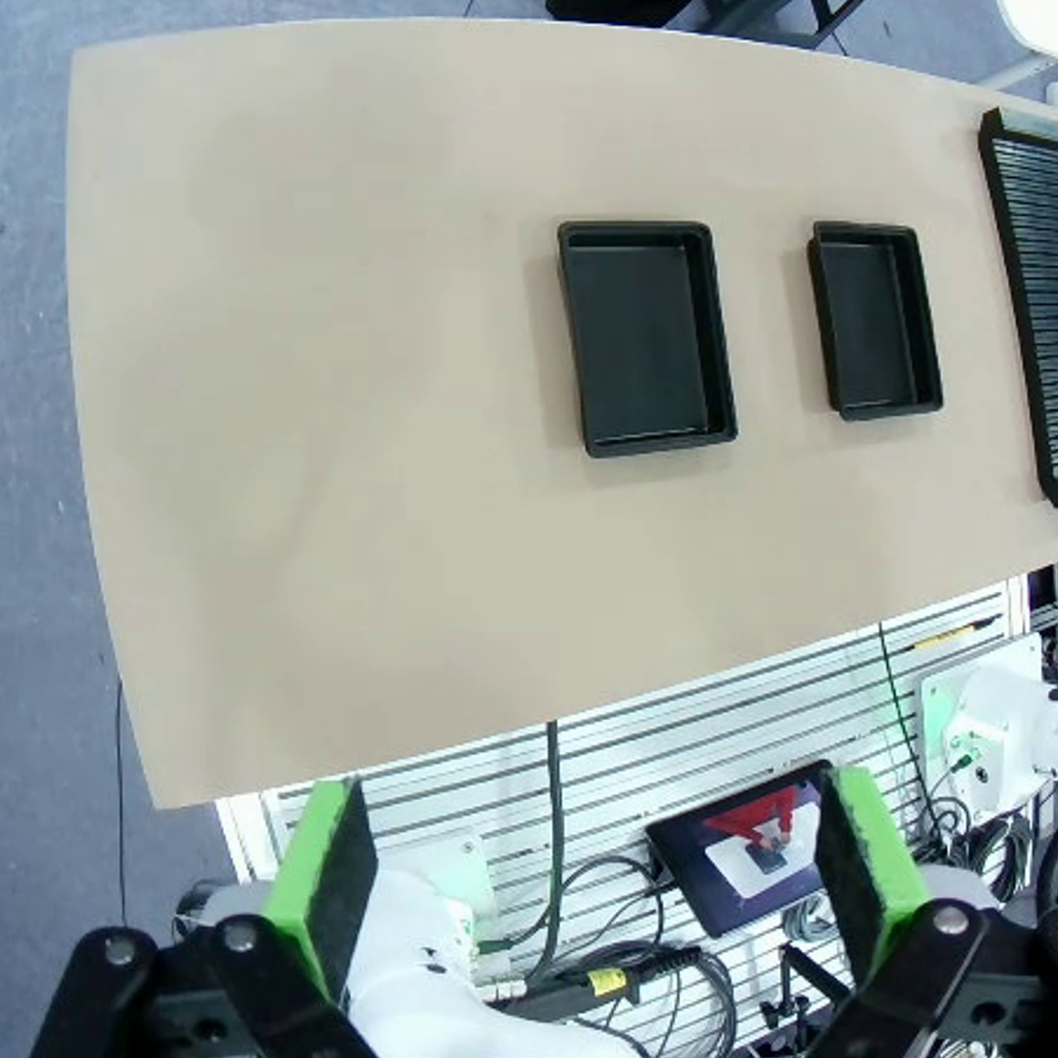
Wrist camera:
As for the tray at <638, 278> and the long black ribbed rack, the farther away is the long black ribbed rack.
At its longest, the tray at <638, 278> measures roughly 190 millimeters.
